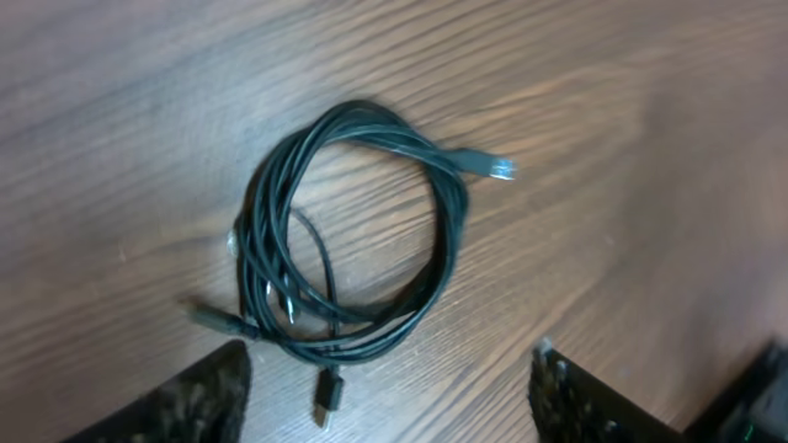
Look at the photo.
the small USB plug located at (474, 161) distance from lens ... 24.3 cm
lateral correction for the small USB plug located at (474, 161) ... Right
